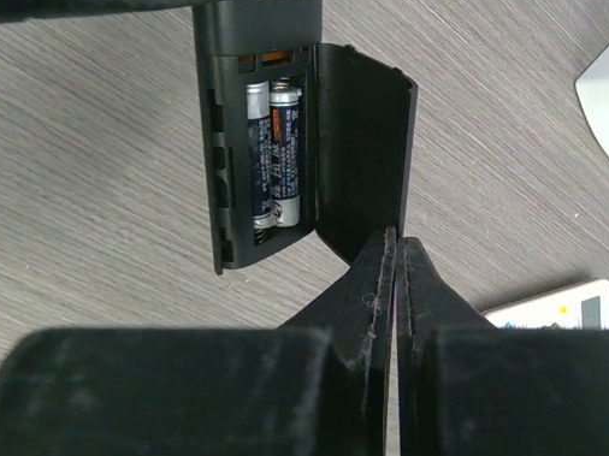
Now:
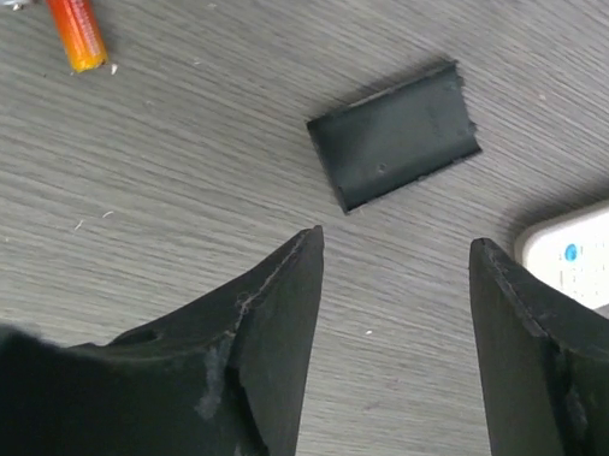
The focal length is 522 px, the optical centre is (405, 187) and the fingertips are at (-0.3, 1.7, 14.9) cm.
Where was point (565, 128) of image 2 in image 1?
[499, 252]
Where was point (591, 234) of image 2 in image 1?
[519, 316]
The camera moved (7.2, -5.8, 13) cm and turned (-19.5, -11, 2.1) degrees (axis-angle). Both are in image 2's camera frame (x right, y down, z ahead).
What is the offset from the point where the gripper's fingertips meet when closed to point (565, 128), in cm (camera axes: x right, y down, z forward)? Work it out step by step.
Match in image 1: (499, 252)
Lens distortion: small
Corrected for the turn = (499, 252) rotated by (19.5, 11, -2.1) degrees = (610, 64)
Shift in y = 64 − 128 = -64 px
Pixels from centre = 64 − 187 = -123 px
Depth = (focal length × move down − pixels from centre × move ahead) / shift = (522 × (-5.8) − (-123) × 13) / (-64) = (-3027.6 − (-1599)) / (-64) = -1428.6 / (-64) = 22.3 cm
Right of the camera = (x − centre x) × depth / focal length = (565 − 405) × 22.3 / 522 = 6.8 cm
Down from the camera = (y − centre y) × depth / focal length = (128 − 187) × 22.3 / 522 = -2.5 cm
Offset = (right, down, depth) − fingertips = (6.8, -2.5, 22.3) − (-0.3, 1.7, 14.9) = (7.1, -4.2, 7.4) cm
Between the fingers? no
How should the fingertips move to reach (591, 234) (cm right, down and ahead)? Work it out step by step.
Match in image 1: (519, 316)
Lens distortion: small
Corrected for the turn = (519, 316) rotated by (19.5, 11, -2.1) degrees = (628, 131)
Shift in y = 131 − 234 = -103 px
Pixels from centre = 131 − 187 = -56 px
Depth = (focal length × move down − pixels from centre × move ahead) / shift = (522 × (-5.8) − (-56) × 13) / (-103) = (-3027.6 − (-728)) / (-103) = -2299.6 / (-103) = 22.3 cm
Right of the camera = (x − centre x) × depth / focal length = (591 − 405) × 22.3 / 522 = 7.9 cm
Down from the camera = (y − centre y) × depth / focal length = (234 − 187) × 22.3 / 522 = 2.0 cm
Offset = (right, down, depth) − fingertips = (7.9, 2.0, 22.3) − (-0.3, 1.7, 14.9) = (8.2, 0.3, 7.4) cm
Between the fingers? no
